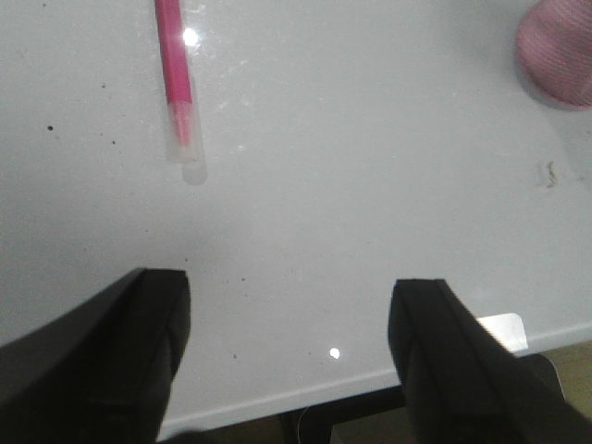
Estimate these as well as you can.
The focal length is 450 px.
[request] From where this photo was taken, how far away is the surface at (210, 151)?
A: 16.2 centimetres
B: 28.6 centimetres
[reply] B
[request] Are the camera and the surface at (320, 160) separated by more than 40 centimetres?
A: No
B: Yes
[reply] A
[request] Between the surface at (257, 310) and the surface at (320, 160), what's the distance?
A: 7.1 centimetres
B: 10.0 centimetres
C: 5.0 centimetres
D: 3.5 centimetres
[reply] B
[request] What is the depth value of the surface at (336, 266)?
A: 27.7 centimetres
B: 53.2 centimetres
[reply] A
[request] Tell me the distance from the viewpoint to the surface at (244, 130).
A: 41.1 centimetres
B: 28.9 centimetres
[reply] B
